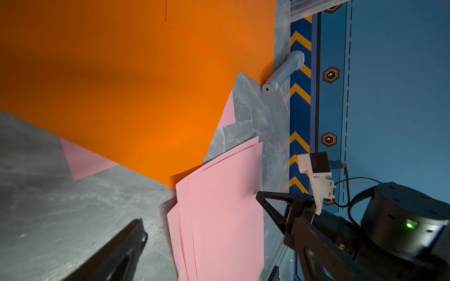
<question>how far left right up down to get on the back orange papers seen at x=146, y=85
[inches] Round it. Format: JSON Count right and down as positive.</question>
<answer>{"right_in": -3, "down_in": -2}</answer>
<question>how much further does the gripper need to advance to be level with the back orange papers seen at x=146, y=85
[inches] Round it. Format: JSON</question>
<answer>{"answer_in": 3}</answer>
